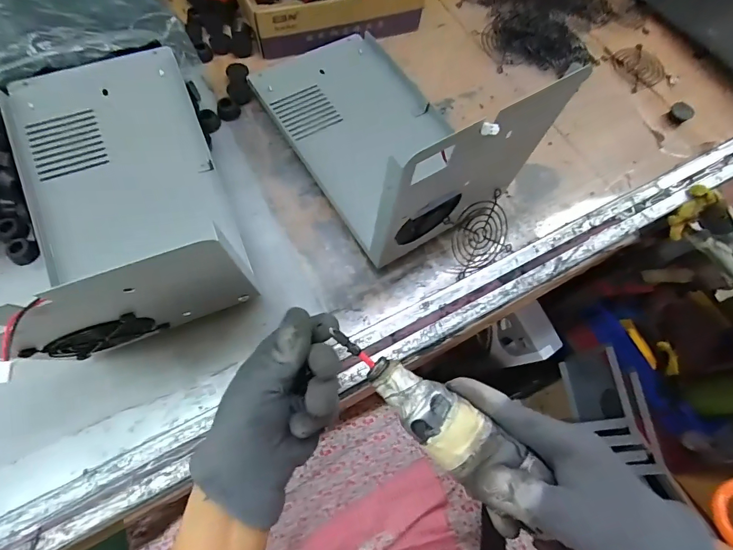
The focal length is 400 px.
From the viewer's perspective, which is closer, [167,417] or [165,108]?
[167,417]

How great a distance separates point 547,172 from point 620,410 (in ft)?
1.505

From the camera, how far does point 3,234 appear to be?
0.366m

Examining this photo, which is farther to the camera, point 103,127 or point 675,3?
point 675,3

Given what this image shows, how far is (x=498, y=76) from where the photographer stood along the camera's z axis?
1.581 ft

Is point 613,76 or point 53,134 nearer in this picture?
point 53,134

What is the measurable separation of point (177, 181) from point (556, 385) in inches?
29.80

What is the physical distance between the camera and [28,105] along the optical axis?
367mm

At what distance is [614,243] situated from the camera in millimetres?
406

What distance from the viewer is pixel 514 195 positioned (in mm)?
427

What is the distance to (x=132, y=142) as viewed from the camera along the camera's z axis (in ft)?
1.229

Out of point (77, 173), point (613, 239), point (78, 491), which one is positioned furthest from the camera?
point (613, 239)

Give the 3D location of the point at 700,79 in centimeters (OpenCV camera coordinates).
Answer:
(40.9, -24.0, 48.6)

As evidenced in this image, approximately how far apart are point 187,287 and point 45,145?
0.665 feet

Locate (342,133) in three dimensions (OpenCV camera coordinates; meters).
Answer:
(-0.025, -0.152, 0.424)

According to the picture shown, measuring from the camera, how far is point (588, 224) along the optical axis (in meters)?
0.407

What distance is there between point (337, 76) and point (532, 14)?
27.5 centimetres

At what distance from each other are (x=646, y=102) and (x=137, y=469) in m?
0.642

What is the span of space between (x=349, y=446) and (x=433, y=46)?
47.9 centimetres

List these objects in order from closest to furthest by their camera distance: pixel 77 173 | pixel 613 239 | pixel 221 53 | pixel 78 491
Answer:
pixel 78 491 → pixel 77 173 → pixel 613 239 → pixel 221 53

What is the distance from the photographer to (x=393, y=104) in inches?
17.12

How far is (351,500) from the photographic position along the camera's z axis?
1.260ft

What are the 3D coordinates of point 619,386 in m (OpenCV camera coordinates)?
(0.417, 0.184, 0.653)
